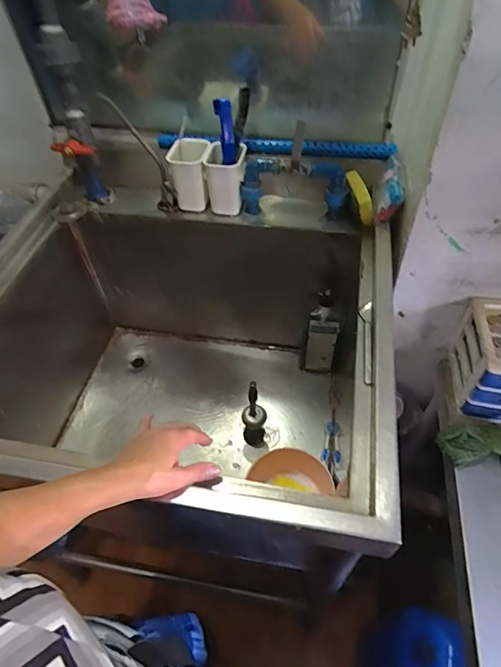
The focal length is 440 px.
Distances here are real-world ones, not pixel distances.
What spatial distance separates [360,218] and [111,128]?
60.0 cm

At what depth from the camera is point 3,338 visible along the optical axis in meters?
0.813

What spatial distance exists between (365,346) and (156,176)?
600 mm

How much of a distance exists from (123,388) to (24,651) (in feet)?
3.020

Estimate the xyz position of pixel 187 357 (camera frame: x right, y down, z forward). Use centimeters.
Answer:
(-17.2, 6.4, 119.5)

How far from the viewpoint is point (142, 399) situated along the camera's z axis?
3.687ft

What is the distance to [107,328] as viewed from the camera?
128.6 centimetres

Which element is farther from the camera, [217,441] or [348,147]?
[217,441]

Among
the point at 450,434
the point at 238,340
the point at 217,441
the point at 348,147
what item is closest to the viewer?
the point at 450,434

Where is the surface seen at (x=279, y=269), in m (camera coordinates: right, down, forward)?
(0.068, -0.148, 1.021)

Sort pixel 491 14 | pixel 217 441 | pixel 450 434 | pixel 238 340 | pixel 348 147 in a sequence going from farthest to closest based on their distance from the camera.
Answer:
pixel 238 340, pixel 217 441, pixel 348 147, pixel 450 434, pixel 491 14

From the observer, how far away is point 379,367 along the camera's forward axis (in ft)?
2.047

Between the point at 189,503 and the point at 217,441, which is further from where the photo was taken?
the point at 217,441

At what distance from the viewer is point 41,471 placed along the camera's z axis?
54.1cm

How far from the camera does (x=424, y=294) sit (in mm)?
847

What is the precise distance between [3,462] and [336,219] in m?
0.710

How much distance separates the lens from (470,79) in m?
0.553

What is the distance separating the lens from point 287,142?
3.005 feet

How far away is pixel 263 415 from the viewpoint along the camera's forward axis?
0.955 meters

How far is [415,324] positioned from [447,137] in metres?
0.397

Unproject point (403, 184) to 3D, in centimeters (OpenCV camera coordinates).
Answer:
(28.1, -27.4, 80.7)

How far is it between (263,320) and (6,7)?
890 mm

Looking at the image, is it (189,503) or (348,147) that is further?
(348,147)
